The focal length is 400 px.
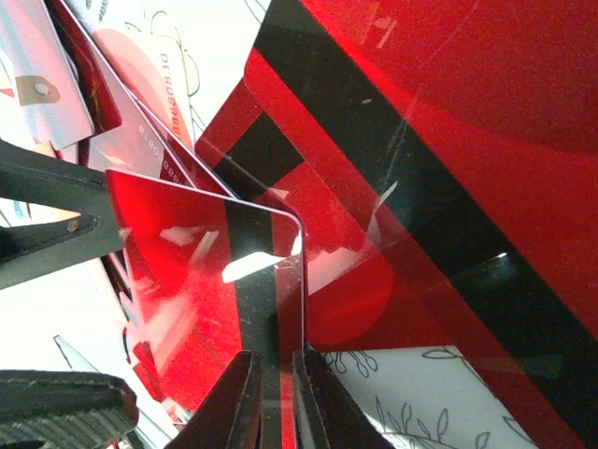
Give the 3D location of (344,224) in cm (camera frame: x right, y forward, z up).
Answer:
(0.7, 6.6, 0.0)

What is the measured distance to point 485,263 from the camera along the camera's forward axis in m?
0.051

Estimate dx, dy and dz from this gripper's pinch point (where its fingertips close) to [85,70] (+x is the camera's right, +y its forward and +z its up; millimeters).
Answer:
(-55, 12, 77)

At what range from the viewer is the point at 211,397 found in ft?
0.222

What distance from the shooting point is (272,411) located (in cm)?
10.8

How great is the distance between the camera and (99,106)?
0.365 ft

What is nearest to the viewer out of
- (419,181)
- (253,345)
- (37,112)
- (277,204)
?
(419,181)

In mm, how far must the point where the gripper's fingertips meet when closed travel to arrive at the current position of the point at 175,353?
53

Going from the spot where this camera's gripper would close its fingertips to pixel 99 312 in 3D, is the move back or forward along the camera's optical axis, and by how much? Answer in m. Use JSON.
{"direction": "forward", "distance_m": 0.175}

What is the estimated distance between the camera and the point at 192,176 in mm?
92

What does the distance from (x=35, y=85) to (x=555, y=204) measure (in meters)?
0.162

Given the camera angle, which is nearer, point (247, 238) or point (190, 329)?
point (247, 238)

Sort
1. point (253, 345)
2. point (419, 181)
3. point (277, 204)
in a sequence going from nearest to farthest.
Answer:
1. point (419, 181)
2. point (277, 204)
3. point (253, 345)

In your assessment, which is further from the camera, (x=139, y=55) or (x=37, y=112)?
(x=37, y=112)

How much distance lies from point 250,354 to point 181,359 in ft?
0.179

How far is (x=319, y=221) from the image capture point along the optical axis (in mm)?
70

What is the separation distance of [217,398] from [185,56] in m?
0.063

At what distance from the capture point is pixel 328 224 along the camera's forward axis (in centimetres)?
6.8

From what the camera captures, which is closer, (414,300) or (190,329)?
(414,300)

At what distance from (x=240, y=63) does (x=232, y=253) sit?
0.133 ft

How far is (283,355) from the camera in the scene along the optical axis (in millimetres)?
96

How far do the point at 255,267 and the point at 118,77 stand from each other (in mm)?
59

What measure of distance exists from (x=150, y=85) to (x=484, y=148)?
0.073m

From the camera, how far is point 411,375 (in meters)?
0.071

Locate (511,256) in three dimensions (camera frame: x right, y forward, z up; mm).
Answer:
(25, 48, -4)

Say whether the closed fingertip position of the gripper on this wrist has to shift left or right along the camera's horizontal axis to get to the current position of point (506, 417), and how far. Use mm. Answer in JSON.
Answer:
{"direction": "right", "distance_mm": 34}

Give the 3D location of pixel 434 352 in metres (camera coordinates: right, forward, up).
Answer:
(0.021, 0.064, -0.020)
